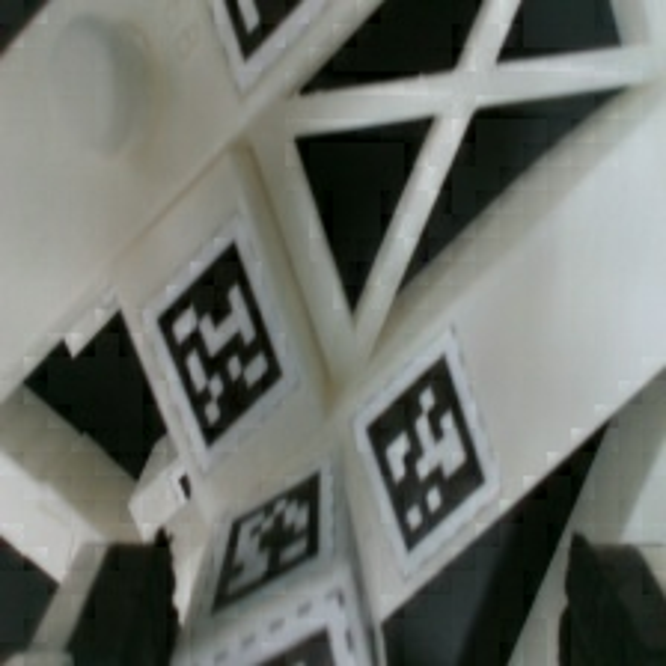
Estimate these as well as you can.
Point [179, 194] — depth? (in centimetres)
9.9 centimetres

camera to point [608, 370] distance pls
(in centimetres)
10.6 centimetres

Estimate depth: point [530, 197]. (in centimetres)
11.1 centimetres

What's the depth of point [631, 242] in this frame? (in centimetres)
10.3 centimetres

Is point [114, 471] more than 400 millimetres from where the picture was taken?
no

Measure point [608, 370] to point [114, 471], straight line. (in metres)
0.193 metres

